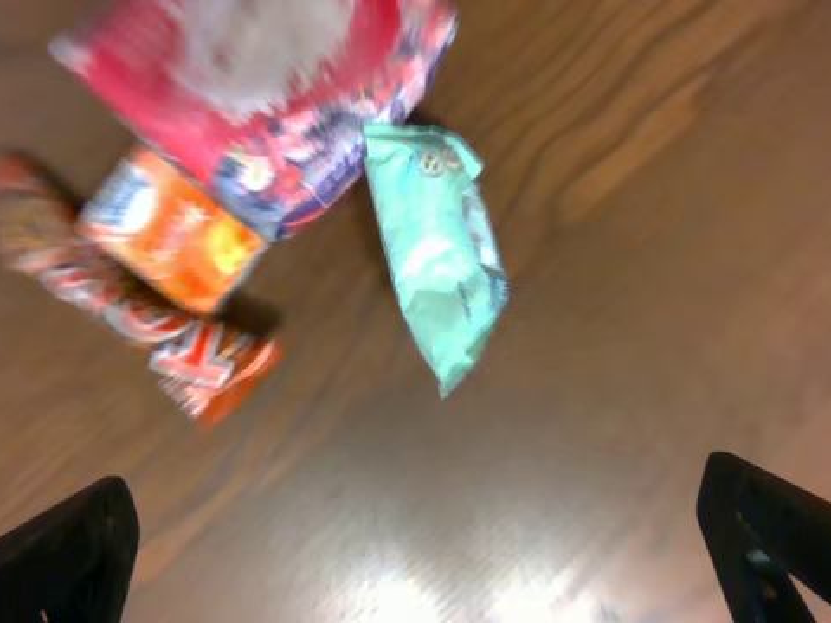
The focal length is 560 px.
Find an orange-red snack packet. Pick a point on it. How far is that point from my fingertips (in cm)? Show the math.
Where the fingertips would meet: pixel (400, 515), depth ~ 9.5 cm
Orange-red snack packet: pixel (154, 222), depth ~ 28.0 cm
Forward = object depth - fingertip depth = 28.0 - 9.5 = 18.5 cm
Right of the fingertips ~ -12.3 cm
Down from the fingertips ~ -7.8 cm
Straight-line distance = sqrt(forward**2 + right**2 + down**2) = sqrt(18.5**2 + (-12.3)**2 + (-7.8)**2) = 23.5 cm
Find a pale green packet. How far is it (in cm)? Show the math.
Location: (425, 166)
Edges: (414, 126), (471, 367)
Span in pixels = sqrt((471 - 414)**2 + (367 - 126)**2) = 248 px
Physical span ~ 12.2 cm
Depth = focal length * physical span / span in pixels = 560 * 12.2 / 248 = 27.5 cm
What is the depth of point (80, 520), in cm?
8.1
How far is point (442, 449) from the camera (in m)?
0.32
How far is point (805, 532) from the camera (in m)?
0.07
